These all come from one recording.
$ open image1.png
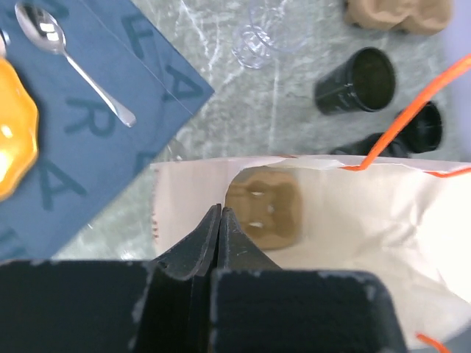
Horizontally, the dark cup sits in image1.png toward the right.
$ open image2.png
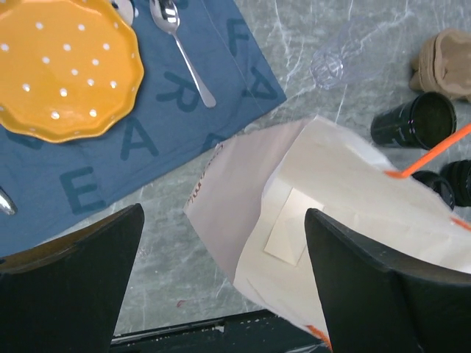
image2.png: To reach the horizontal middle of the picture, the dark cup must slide left.
